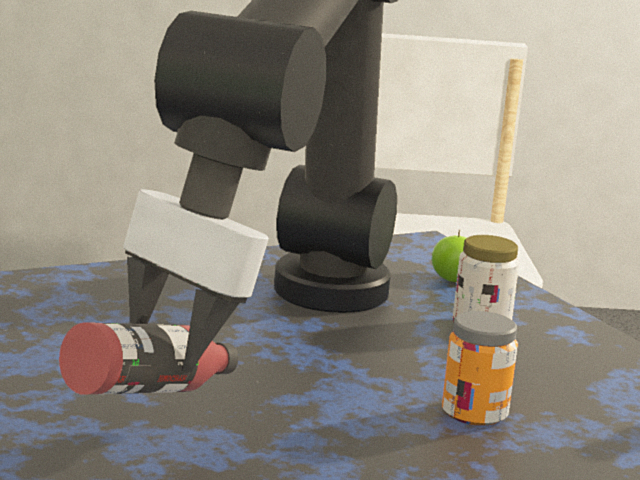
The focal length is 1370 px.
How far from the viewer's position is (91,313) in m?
1.567

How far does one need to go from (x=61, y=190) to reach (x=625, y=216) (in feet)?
5.082

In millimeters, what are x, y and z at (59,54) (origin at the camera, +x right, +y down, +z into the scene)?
(-682, -486, 3599)

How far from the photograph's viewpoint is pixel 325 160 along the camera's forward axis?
159.5 centimetres

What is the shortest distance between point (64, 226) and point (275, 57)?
2686 millimetres

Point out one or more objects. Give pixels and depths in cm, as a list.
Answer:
- bottle [137,359]: 117.1 cm

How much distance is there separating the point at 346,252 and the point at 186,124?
0.472m

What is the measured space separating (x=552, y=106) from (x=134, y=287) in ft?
8.574

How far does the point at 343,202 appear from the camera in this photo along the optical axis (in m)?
1.610

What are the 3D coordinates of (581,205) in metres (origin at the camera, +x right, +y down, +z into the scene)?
(0.721, -0.095, 3.793)

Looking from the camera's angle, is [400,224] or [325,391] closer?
[325,391]

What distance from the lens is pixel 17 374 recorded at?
1393mm

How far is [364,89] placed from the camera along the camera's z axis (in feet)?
5.121

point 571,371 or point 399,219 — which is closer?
point 571,371

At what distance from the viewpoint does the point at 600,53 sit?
3.663 metres

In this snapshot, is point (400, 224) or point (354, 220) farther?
point (400, 224)

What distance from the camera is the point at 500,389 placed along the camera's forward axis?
1.351 metres

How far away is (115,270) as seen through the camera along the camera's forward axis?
5.613ft
